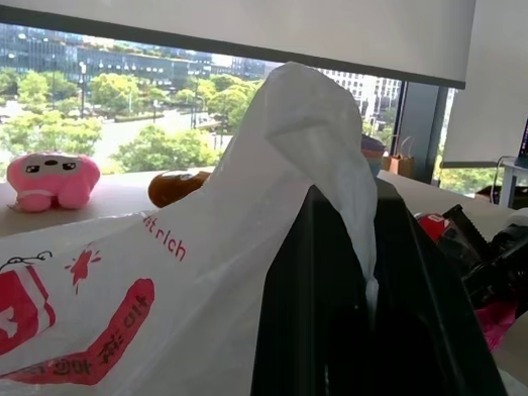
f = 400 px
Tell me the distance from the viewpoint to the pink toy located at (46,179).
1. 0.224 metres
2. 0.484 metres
2. 0.484 metres
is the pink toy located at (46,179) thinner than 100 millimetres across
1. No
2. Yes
2. Yes
